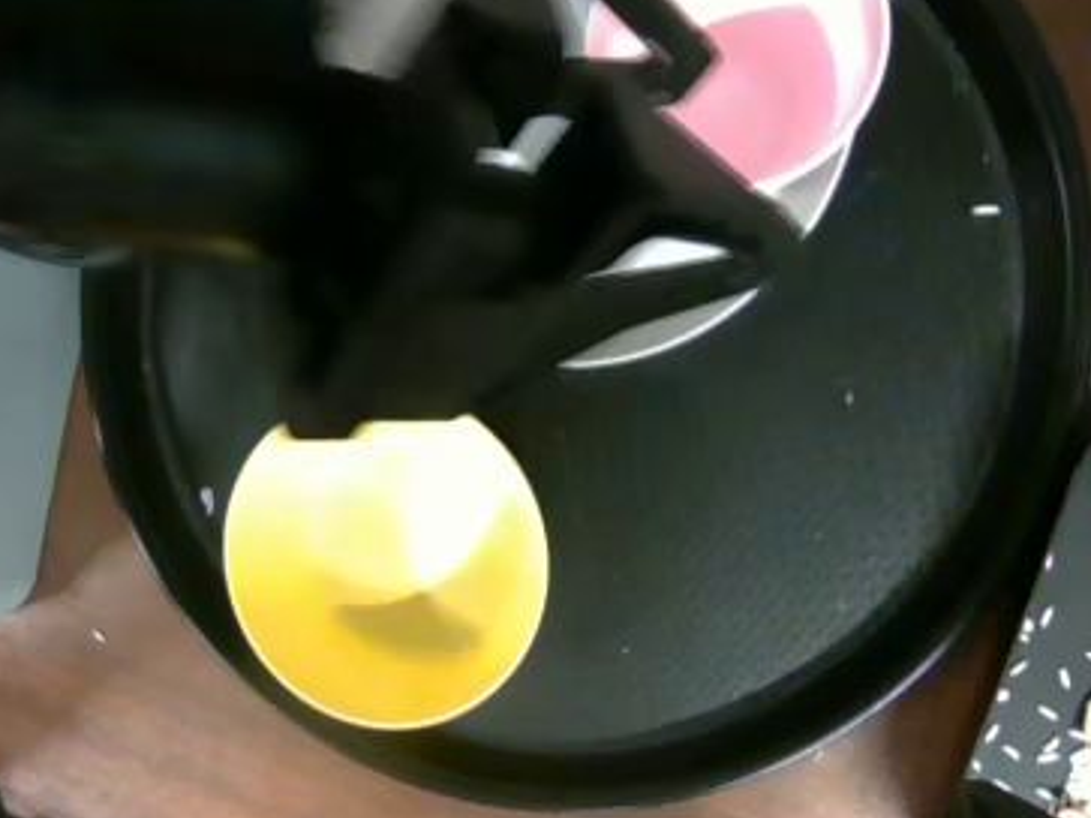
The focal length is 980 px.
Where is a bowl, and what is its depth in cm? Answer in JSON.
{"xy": [386, 569], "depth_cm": 38.9}
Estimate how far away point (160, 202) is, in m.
0.132
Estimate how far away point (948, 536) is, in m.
0.334
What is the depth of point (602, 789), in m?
0.366
